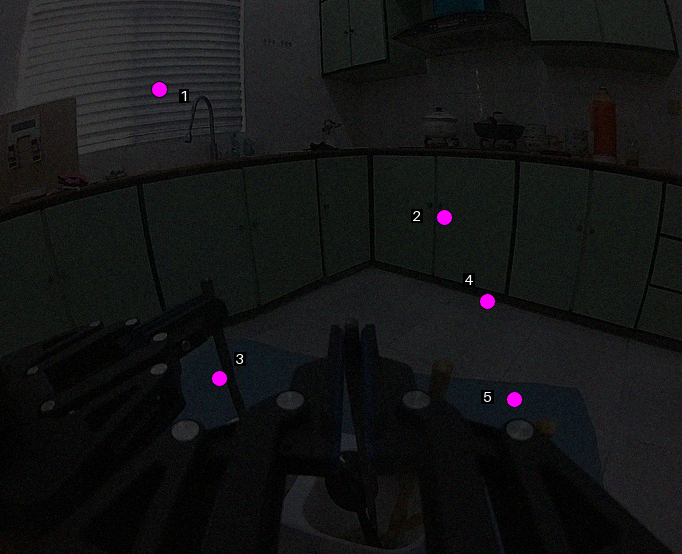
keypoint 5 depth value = 14.5 in.
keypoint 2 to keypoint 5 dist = 58.9 in.
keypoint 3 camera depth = 17.6 in.
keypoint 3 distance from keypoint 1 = 70.3 in.
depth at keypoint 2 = 68.7 in.
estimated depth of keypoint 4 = 66.0 in.
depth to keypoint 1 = 57.9 in.
